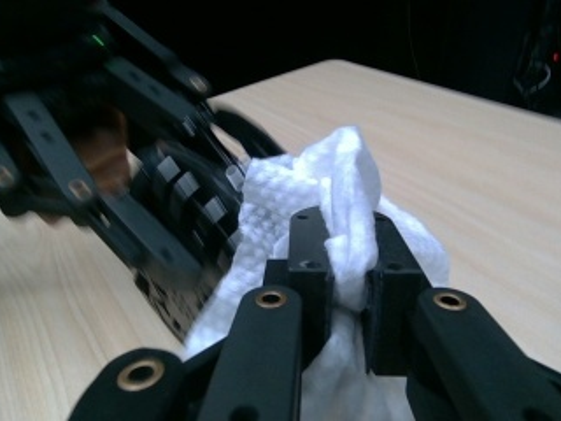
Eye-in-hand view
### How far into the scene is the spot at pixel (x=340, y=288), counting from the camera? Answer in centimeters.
~8.0 centimeters

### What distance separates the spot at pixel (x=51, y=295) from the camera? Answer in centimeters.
~28.3 centimeters

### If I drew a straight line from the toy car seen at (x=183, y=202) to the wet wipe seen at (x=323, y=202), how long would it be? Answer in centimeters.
~5.3 centimeters

